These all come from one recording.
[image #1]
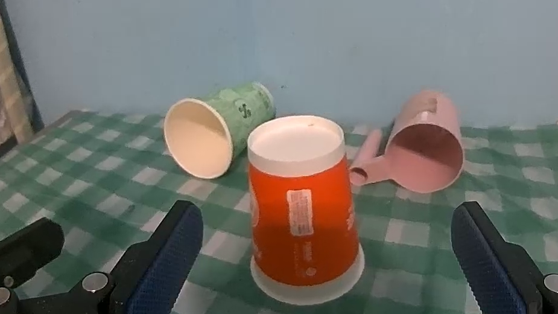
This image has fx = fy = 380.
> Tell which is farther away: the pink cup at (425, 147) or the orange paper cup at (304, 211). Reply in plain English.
The pink cup.
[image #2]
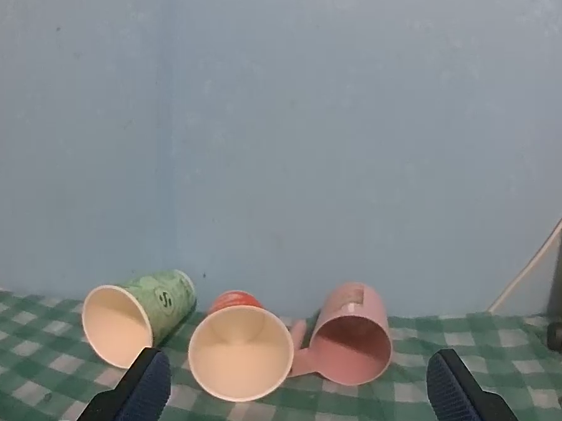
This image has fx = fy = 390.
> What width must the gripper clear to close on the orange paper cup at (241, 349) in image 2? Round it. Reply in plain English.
Approximately 9 centimetres.
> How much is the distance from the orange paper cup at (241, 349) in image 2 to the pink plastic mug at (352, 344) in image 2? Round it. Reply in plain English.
Somewhere around 11 centimetres.
